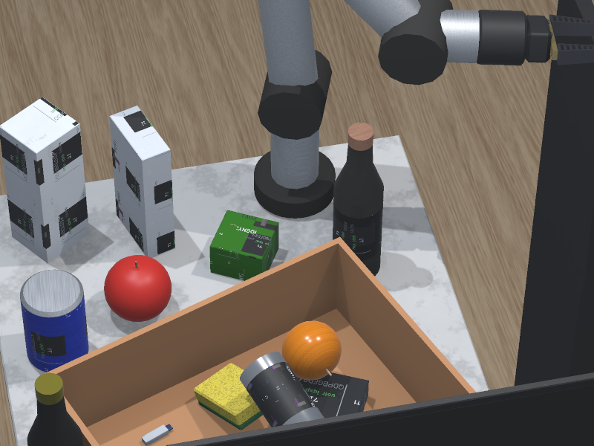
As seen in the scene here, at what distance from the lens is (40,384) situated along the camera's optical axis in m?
2.48

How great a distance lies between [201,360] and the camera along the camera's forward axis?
2.77 meters

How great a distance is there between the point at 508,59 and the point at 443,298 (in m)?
0.33

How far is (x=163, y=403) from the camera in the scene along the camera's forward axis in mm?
2759

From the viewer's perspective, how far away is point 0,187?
4.24 metres

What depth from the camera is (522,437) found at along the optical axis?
2253 mm

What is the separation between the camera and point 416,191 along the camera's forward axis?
9.852ft

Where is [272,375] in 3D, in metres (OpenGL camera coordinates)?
(-0.028, -0.171, -2.646)

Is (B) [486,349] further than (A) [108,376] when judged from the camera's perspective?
Yes

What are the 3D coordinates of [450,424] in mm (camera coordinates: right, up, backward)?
(144, -189, -2213)

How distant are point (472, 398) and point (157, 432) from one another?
2.040 ft

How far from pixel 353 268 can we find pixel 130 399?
304 mm

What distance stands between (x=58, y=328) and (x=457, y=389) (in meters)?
0.47

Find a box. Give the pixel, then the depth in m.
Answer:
[142,181], 2.819 m

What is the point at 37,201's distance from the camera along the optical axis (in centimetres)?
284.0

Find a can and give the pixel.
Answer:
(53, 319)

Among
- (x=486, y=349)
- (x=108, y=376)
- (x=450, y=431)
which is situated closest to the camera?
(x=450, y=431)

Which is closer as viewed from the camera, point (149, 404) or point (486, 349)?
point (149, 404)

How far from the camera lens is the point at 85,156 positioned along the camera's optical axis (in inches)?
169.06
